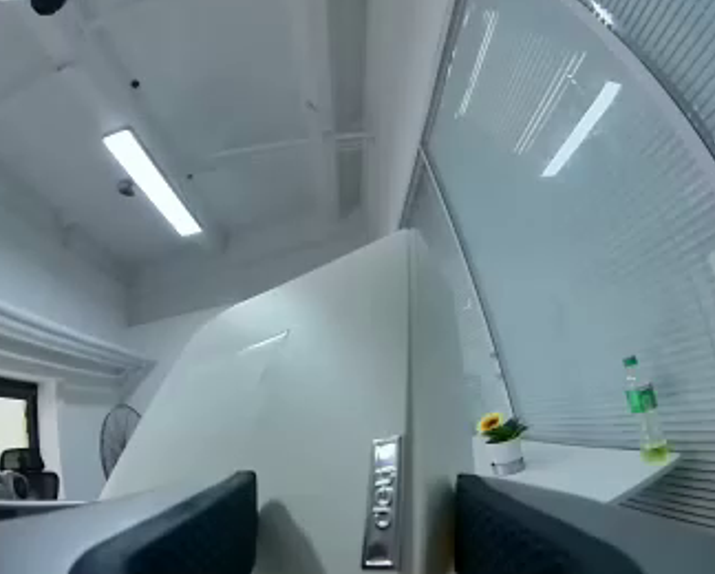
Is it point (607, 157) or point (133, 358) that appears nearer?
point (607, 157)

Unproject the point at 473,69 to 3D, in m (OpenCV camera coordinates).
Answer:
(0.423, -0.813, 1.094)

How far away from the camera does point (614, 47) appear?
1.706 ft

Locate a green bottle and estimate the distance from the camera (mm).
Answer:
[643, 407], 546 mm

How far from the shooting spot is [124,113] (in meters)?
1.865

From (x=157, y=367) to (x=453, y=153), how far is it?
3322 mm

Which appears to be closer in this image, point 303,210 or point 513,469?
point 513,469

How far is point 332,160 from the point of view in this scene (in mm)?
2947

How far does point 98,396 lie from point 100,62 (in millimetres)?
2818

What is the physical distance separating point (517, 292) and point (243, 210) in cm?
308.4

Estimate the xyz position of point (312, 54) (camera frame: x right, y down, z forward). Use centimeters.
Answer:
(-30.7, -157.5, 202.0)

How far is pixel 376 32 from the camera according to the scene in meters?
1.950

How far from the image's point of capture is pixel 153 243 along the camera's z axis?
3318 mm

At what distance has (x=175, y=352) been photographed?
10.388 ft

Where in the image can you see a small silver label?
(380, 500)

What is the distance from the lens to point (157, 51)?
173.8cm

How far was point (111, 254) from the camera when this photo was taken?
3.186 m

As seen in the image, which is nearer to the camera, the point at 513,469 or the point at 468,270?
the point at 513,469

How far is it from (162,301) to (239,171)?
1.682 meters
